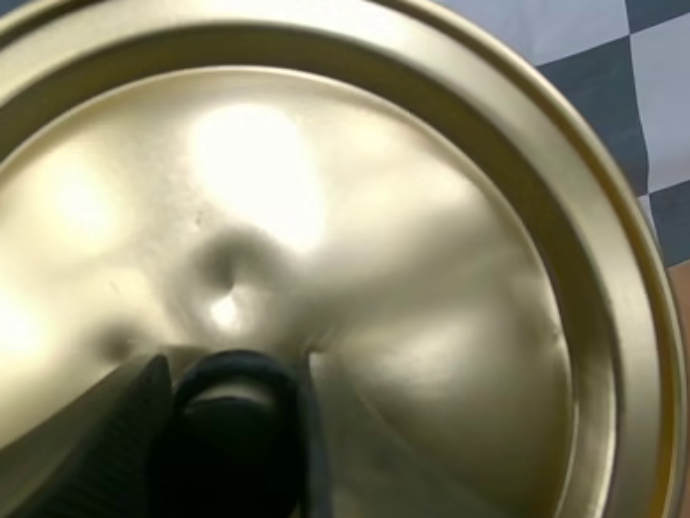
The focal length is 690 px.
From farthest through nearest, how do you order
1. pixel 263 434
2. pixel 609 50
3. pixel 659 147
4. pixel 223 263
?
pixel 659 147 → pixel 609 50 → pixel 223 263 → pixel 263 434

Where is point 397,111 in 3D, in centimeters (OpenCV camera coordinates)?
(1.1, -3.2, 14.9)

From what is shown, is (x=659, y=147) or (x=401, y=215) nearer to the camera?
(x=401, y=215)

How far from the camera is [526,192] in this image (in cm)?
14.9

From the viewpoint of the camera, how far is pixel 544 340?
0.152 metres

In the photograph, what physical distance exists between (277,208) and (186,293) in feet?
0.086

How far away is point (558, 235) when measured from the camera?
14.9cm

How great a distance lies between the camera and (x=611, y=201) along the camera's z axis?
0.146m

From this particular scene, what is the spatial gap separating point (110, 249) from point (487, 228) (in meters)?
0.081

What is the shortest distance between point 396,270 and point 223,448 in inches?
2.10

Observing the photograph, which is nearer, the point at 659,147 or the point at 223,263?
the point at 223,263

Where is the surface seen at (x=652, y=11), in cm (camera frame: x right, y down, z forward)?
(24.2, -19.6, 53.9)

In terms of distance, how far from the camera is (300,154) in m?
0.146

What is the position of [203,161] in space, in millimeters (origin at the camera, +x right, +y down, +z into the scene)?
(-30, -21, 145)

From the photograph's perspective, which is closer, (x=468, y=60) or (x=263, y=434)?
(x=263, y=434)

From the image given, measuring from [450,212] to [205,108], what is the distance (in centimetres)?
5.8

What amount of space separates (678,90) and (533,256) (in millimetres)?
506

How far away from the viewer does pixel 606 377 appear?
149mm

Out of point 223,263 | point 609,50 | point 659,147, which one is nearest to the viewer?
point 223,263

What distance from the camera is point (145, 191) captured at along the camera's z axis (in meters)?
0.144

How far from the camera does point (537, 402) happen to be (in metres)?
0.151

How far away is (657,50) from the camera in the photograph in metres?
0.556

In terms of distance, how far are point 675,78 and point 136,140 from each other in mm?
546
